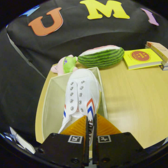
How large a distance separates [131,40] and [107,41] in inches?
9.29

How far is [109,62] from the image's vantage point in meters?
0.39

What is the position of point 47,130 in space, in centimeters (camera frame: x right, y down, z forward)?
(-12.1, 16.7, 16.7)

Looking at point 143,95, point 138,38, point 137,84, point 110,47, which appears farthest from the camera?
point 138,38

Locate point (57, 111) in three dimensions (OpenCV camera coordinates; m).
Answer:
(-0.104, 0.119, 0.257)

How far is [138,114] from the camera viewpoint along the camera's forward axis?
0.23 m

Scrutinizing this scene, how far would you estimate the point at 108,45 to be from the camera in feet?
1.80

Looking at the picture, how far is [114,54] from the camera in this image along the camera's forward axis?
1.193ft

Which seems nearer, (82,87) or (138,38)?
(82,87)

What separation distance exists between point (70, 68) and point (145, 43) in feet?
2.57

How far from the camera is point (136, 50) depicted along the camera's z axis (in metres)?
0.42

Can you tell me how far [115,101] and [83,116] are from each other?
9.06 inches

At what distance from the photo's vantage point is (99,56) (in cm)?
37.0

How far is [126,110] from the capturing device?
0.26 meters

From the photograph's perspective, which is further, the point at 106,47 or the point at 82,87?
the point at 106,47

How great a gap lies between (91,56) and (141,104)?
37.1cm

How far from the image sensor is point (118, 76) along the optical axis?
393mm
